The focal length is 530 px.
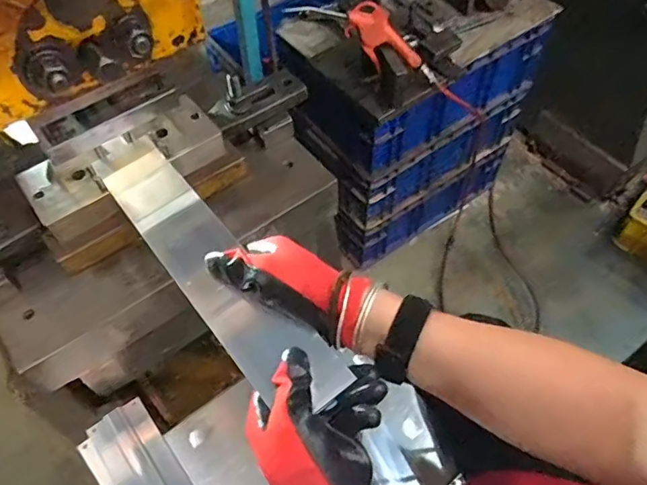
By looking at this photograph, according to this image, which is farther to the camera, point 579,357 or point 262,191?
point 262,191

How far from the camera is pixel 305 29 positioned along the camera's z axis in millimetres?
1002

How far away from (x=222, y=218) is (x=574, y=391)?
37.1 cm

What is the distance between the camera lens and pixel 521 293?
1238mm

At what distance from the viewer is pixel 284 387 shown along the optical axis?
355mm

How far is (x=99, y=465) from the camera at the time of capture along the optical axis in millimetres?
555

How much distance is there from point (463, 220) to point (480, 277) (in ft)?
0.584

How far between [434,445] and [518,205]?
1.057 m

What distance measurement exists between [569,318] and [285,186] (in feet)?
3.220

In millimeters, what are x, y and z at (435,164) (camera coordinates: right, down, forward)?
(253, -177, 1186)

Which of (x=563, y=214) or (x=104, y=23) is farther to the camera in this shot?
(x=563, y=214)

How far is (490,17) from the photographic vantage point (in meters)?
1.010

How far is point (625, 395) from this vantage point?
323mm

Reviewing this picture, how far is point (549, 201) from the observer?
1457mm

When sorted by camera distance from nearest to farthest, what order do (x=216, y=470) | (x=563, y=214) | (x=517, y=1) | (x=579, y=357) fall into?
1. (x=579, y=357)
2. (x=216, y=470)
3. (x=517, y=1)
4. (x=563, y=214)

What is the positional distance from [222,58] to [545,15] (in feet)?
2.406

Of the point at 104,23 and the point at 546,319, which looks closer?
the point at 104,23

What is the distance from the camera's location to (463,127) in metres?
1.122

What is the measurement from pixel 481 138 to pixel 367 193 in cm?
33.7

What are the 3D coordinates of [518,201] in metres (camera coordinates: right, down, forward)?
(0.549, -0.114, 1.476)

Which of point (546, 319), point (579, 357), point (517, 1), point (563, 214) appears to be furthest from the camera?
point (563, 214)

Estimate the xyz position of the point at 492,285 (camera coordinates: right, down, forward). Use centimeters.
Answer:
(40.8, 10.5, 126.9)

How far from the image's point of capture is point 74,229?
49.9 centimetres
